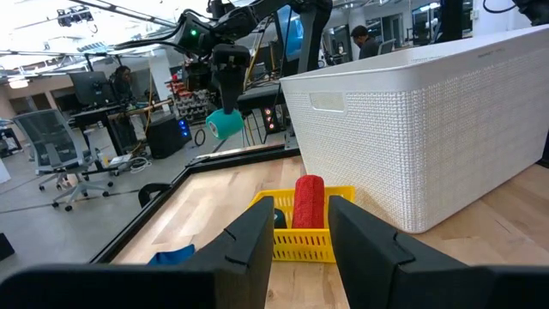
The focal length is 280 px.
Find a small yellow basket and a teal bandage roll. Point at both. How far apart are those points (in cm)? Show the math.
Small yellow basket: at (302, 244), depth ≈ 34.5 cm
Teal bandage roll: at (226, 124), depth ≈ 48.6 cm
Offset in the image plane ≈ 20.4 cm
Depth offset = 48.6 - 34.5 = 14.1 cm
Total distance = √(offset in the image plane² + depth offset²) = √(20.4² + 14.1²) = 24.8 cm
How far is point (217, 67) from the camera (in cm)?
49.9
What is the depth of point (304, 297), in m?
0.301
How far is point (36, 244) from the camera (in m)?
2.485
